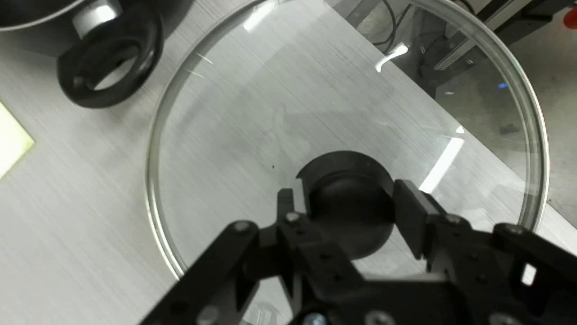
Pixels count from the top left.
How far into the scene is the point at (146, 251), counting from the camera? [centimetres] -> approx. 33.8 cm
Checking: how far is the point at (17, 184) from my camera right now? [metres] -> approx. 0.356 m
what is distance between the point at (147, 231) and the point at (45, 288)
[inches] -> approx. 5.3 in
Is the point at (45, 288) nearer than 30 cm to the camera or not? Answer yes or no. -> no
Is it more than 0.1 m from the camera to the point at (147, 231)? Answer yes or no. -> yes
